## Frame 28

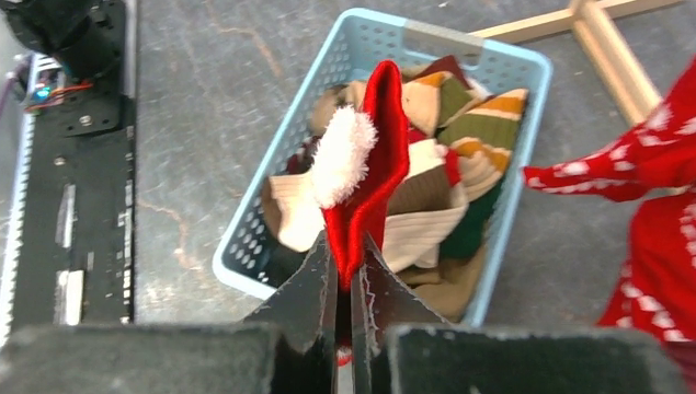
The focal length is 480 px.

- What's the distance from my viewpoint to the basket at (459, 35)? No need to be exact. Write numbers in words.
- Forty-five centimetres
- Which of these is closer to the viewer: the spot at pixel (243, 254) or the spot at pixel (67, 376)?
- The spot at pixel (67, 376)
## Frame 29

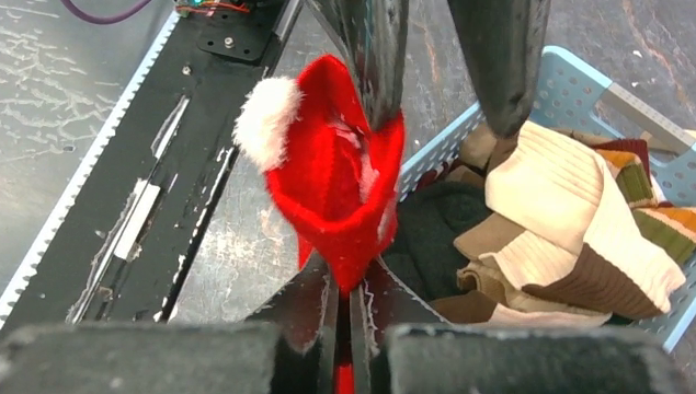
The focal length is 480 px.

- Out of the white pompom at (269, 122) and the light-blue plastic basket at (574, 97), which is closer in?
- The white pompom
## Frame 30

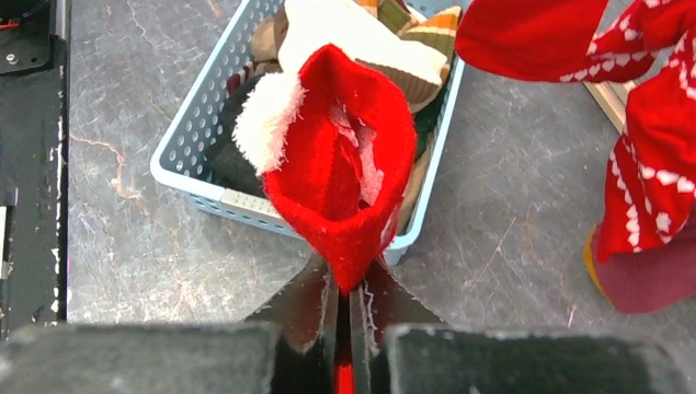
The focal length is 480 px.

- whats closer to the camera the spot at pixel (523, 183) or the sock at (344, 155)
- The sock at (344, 155)
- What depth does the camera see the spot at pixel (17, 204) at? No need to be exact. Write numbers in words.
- Forty-four centimetres
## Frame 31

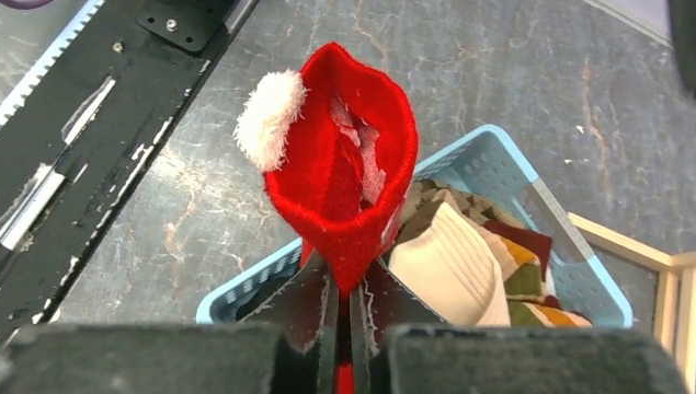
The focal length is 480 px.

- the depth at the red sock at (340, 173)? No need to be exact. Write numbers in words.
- Twelve centimetres
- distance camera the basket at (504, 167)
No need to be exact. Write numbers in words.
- Forty-two centimetres
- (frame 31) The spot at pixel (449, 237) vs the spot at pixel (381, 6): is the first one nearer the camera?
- Yep
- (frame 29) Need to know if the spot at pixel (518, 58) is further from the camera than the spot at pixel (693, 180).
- Nope
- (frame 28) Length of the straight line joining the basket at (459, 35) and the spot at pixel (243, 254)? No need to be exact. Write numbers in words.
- Twenty-nine centimetres
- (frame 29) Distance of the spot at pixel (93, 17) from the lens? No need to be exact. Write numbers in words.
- Fifty centimetres
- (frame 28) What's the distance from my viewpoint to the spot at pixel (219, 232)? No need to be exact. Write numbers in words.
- Forty-eight centimetres
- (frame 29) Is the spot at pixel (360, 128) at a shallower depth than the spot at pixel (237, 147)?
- Yep
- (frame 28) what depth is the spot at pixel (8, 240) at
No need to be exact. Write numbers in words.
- Forty-nine centimetres
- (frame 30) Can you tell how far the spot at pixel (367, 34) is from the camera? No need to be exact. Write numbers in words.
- Thirty-nine centimetres
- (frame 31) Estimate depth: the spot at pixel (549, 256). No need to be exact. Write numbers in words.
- Forty-three centimetres
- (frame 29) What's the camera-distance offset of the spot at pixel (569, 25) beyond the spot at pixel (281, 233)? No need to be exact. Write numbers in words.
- Twelve centimetres
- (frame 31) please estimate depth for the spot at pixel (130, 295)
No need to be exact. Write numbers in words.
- Thirty-nine centimetres
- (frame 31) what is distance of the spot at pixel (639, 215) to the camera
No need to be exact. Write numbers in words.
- Fifty-two centimetres
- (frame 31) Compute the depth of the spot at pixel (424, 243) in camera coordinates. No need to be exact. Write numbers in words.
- Thirty-eight centimetres
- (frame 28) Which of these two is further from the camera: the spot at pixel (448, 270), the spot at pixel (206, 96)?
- The spot at pixel (206, 96)
